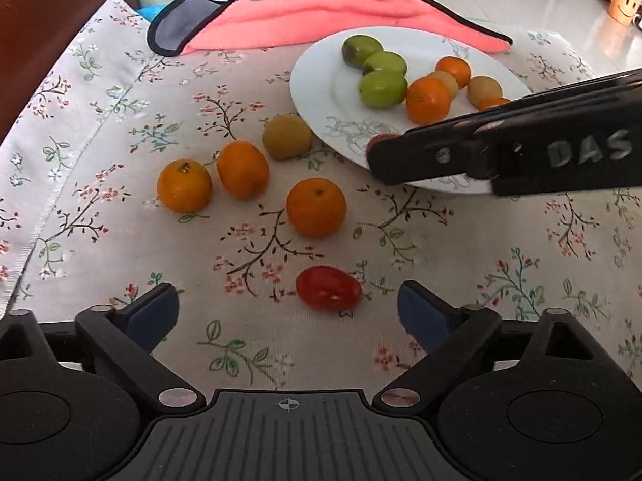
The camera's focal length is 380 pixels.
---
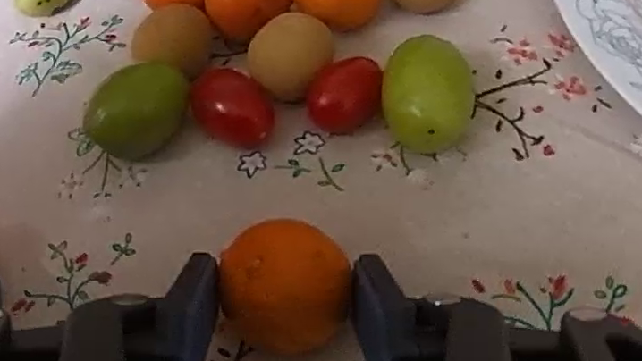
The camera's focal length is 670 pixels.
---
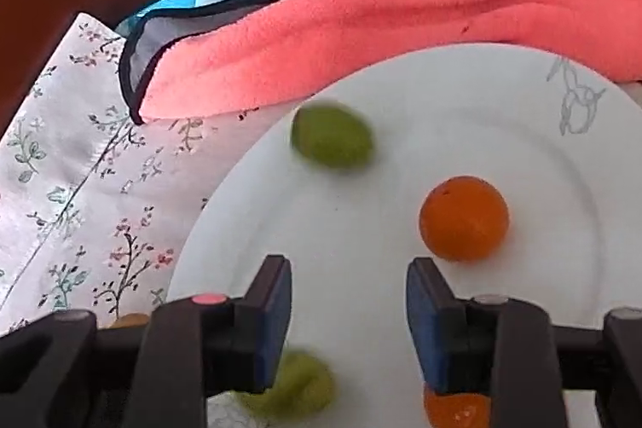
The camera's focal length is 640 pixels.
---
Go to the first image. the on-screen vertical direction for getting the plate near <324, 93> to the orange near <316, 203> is down
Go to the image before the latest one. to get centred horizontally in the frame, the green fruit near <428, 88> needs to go left.
